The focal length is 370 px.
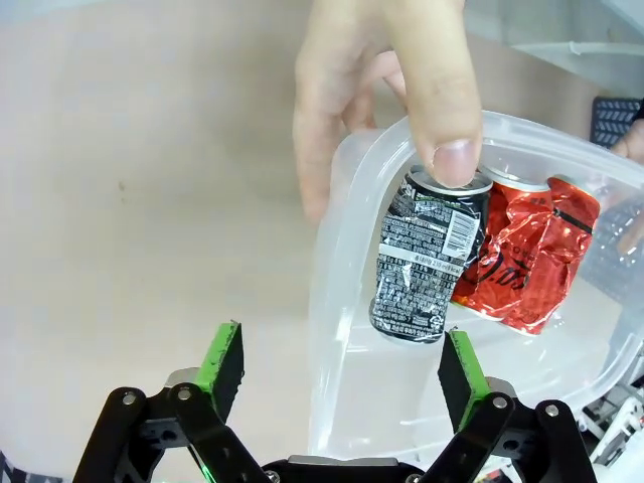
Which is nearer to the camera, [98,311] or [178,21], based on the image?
[178,21]

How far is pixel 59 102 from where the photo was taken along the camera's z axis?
9.61 inches

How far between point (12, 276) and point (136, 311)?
0.147 metres

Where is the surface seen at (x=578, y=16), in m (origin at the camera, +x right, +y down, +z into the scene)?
(0.352, -0.317, 0.337)

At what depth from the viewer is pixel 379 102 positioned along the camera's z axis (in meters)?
0.320

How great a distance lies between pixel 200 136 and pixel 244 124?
0.039 m

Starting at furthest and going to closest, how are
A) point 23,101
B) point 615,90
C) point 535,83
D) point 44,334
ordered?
point 615,90, point 535,83, point 44,334, point 23,101

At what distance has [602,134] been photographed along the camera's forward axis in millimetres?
382

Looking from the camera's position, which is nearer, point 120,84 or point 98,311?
point 120,84

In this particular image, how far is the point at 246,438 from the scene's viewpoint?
16.69 inches

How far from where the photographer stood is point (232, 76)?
0.923 feet

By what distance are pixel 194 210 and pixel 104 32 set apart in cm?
18.6

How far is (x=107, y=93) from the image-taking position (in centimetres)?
25.5

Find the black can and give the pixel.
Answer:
(423, 257)

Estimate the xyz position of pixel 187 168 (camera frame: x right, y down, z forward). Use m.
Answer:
(-0.117, -0.068, 0.298)

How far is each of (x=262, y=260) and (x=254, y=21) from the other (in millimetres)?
220

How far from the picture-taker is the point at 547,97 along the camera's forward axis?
0.366 metres

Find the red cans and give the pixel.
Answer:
(528,257)

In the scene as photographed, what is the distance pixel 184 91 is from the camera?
275 millimetres
